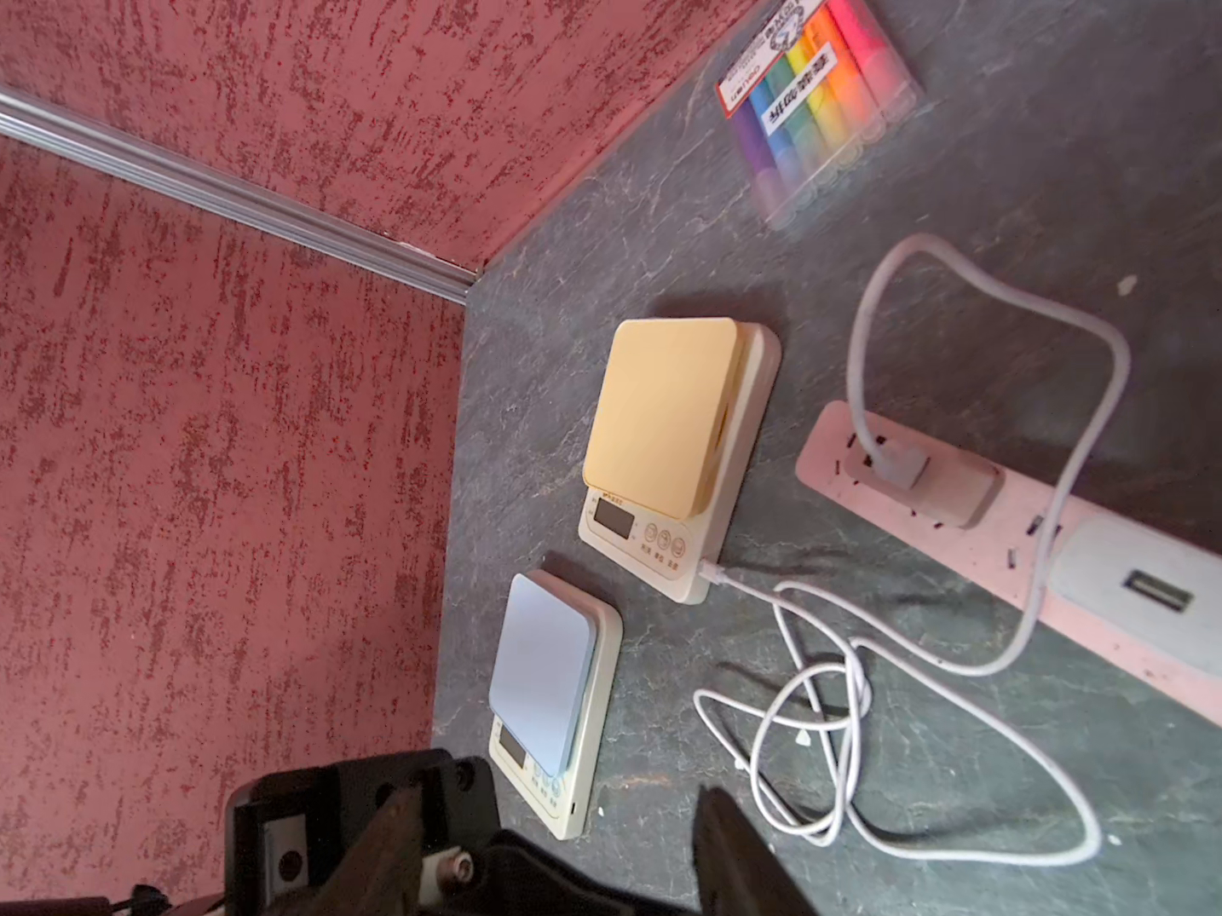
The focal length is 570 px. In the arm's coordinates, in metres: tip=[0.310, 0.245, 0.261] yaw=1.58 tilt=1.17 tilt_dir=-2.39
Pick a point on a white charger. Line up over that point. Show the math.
White charger: pixel (1175, 602)
Spot straight below the gripper: (1044, 757)
Error right in the picture ≈ 0.047 m
Error up in the picture ≈ 0.042 m
Picture right, in the arm's axes = (cos(yaw), sin(yaw)) = (cos(1.58), sin(1.58)) = (-0.009, 1.000)
Picture up, in the arm's axes = (-sin(yaw), cos(yaw)) = (-1.000, -0.009)
Move = error right * picture right + error up * picture up = 0.047 * (-0.009, 1.000) + 0.042 * (-1.000, -0.009) = (-0.042, 0.047) m
Target = tip + move = (0.310, 0.245) + (-0.042, 0.047) = (0.268, 0.292) m
Distance to move = sqrt((-0.042)^2 + 0.047^2) = 0.063 m
Lined up before the move (within 0.02 m)? 0.063 >= 0.02, so no
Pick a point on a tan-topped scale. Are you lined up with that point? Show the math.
Tan-topped scale: pixel (671, 424)
Spot straight below the gripper: (1044, 757)
Error right in the picture ≈ -0.175 m
Error up in the picture ≈ 0.180 m
Picture right, in the arm's axes = (cos(yaw), sin(yaw)) = (cos(1.58), sin(1.58)) = (-0.009, 1.000)
Picture up, in the arm's axes = (-sin(yaw), cos(yaw)) = (-1.000, -0.009)
Move = error right * picture right + error up * picture up = -0.175 * (-0.009, 1.000) + 0.180 * (-1.000, -0.009) = (-0.178, -0.177) m
Target = tip + move = (0.310, 0.245) + (-0.178, -0.177) = (0.132, 0.068) m
Distance to move = sqrt((-0.178)^2 + (-0.177)^2) = 0.251 m
Lined up (within 0.02 m)? 0.251 >= 0.02, so no
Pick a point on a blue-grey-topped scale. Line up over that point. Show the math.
Blue-grey-topped scale: pixel (544, 699)
Spot straight below the gripper: (1044, 757)
Error right in the picture ≈ -0.335 m
Error up in the picture ≈ 0.008 m
Picture right, in the arm's axes = (cos(yaw), sin(yaw)) = (cos(1.58), sin(1.58)) = (-0.009, 1.000)
Picture up, in the arm's axes = (-sin(yaw), cos(yaw)) = (-1.000, -0.009)
Move = error right * picture right + error up * picture up = -0.335 * (-0.009, 1.000) + 0.008 * (-1.000, -0.009) = (-0.005, -0.335) m
Target = tip + move = (0.310, 0.245) + (-0.005, -0.335) = (0.305, -0.090) m
Distance to move = sqrt((-0.005)^2 + (-0.335)^2) = 0.335 m
Lined up before the move (within 0.02 m)? 0.335 >= 0.02, so no
